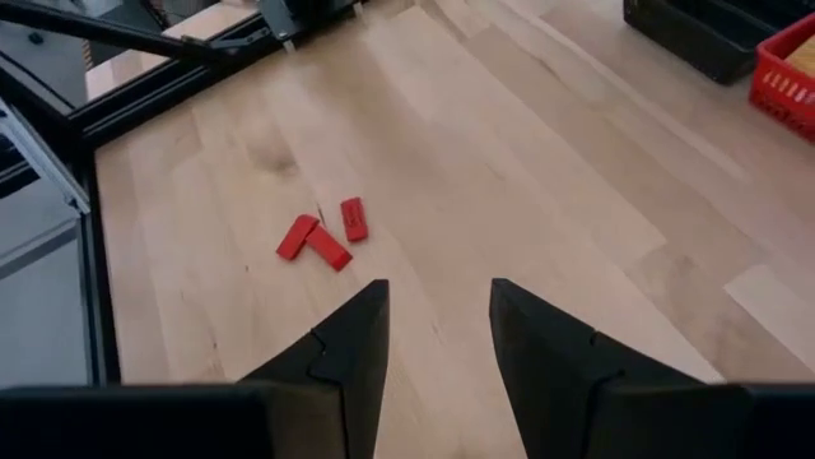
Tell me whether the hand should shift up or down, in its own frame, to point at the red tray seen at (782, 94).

It's up.

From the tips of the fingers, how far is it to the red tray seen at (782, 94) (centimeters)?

Around 40.4 centimeters, I'd say.

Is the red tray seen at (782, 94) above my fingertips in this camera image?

Yes.

